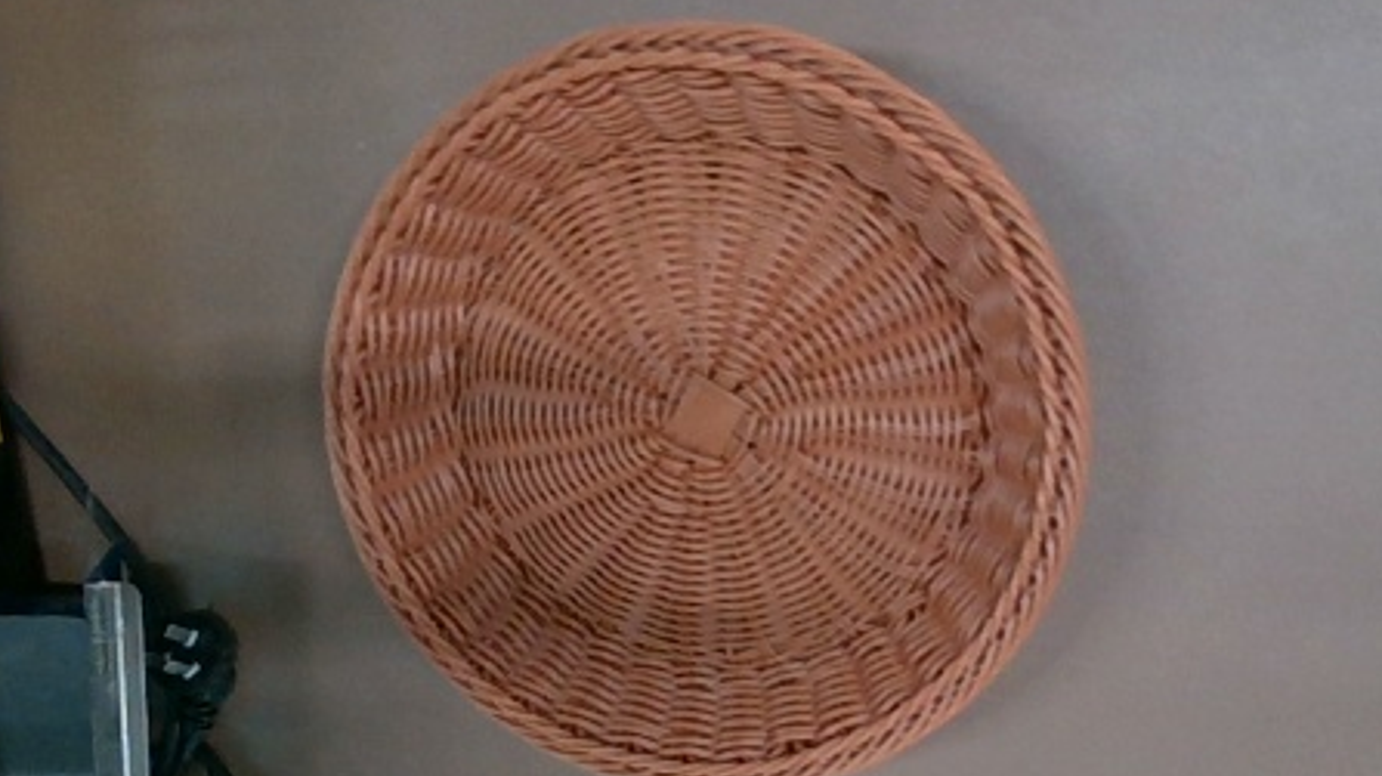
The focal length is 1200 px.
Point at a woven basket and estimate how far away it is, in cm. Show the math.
Pixel: (706, 378)
Opposite edges: (435, 130), (986, 681)
Span in the image = √((986 - 435)² + (681 - 130)²) = 779 px
Physical span ≈ 29.1 cm
Distance = focal length · physical span / span in the image = 1200 · 29.1 / 779 = 44.8 cm
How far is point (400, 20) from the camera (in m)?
0.484
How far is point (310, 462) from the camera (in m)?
0.540
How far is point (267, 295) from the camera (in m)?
0.524
